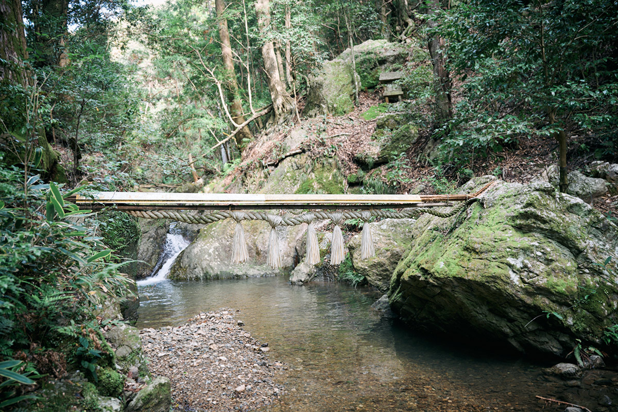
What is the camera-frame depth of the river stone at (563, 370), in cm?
377.5
